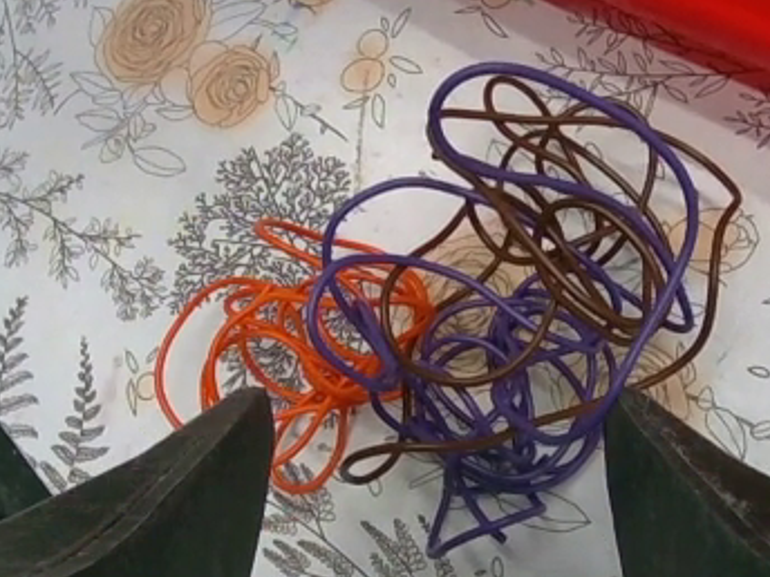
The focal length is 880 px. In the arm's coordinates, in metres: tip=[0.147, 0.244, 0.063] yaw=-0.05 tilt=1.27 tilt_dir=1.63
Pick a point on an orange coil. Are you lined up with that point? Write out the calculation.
Orange coil: pixel (256, 343)
Going straight down, the gripper lands at: (510, 462)
Offset right in the image ≈ -0.067 m
Offset up in the image ≈ 0.035 m
Image right, in the arm's axes = (cos(yaw), sin(yaw)) = (cos(-0.05), sin(-0.05)) = (0.999, -0.050)
Image up, in the arm's axes = (-sin(yaw), cos(yaw)) = (0.050, 0.999)
Move = offset right × image right + offset up × image up = -0.067 × (0.999, -0.050) + 0.035 × (0.050, 0.999) = (-0.065, 0.038) m
New position = tip + move = (0.147, 0.244) + (-0.065, 0.038) = (0.082, 0.282) m
Length of the move = √((-0.065)² + 0.038²) = 0.075 m
Lined up (within 0.02 m)? 0.075 ≥ 0.02, so no
